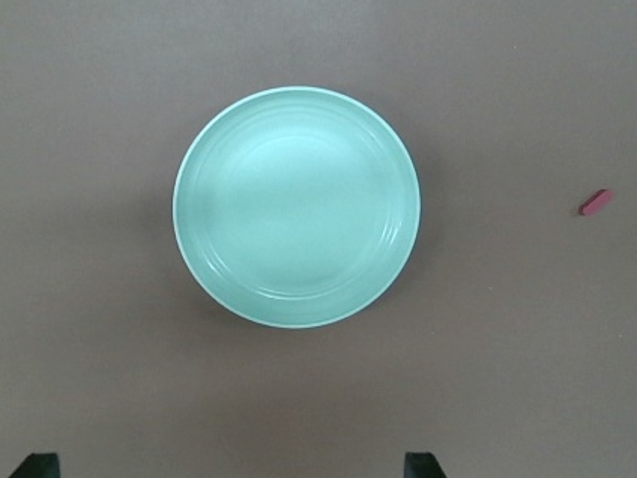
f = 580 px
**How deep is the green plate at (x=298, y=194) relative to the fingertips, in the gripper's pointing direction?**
327 mm

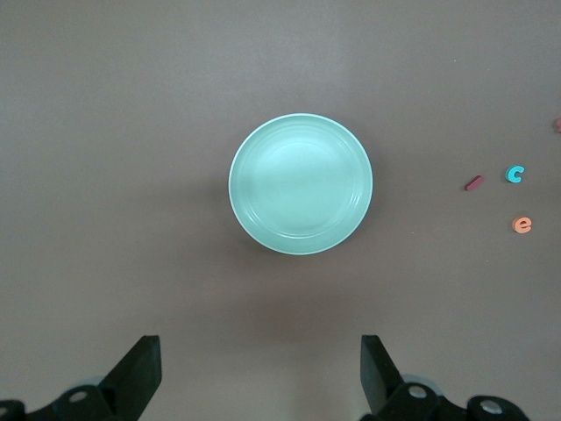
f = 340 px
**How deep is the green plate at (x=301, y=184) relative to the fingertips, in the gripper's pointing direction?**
330 mm

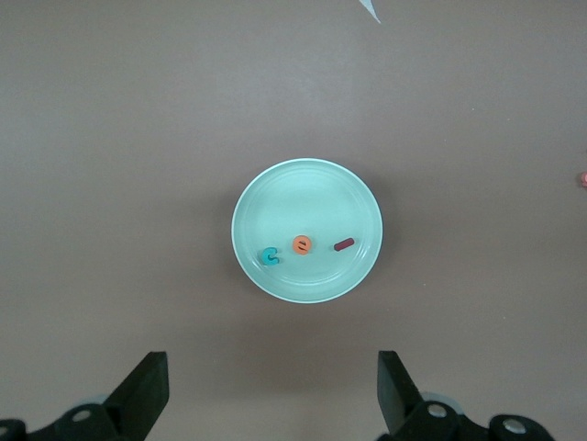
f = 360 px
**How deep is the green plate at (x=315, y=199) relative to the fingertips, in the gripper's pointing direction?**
320 mm

